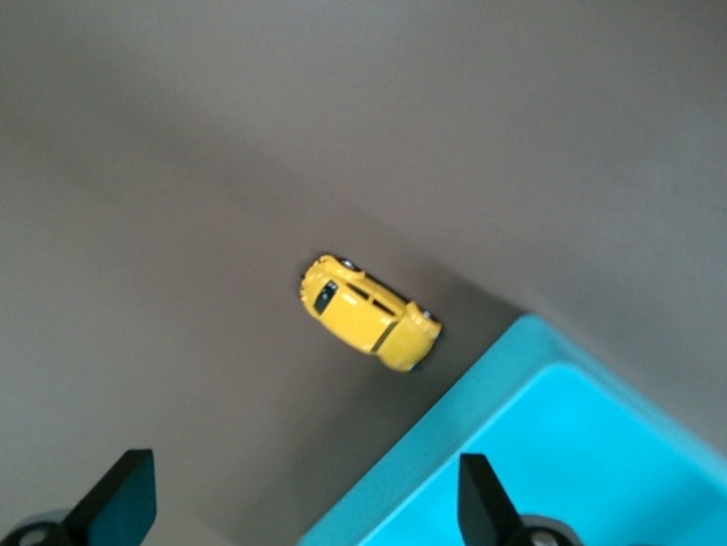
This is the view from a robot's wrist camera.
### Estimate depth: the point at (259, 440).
About 44.2 centimeters

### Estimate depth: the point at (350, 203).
About 37.1 centimeters

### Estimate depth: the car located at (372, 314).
About 36.4 centimeters

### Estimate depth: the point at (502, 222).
About 36.2 centimeters

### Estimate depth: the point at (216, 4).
About 33.9 centimeters

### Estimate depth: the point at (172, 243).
About 39.5 centimeters

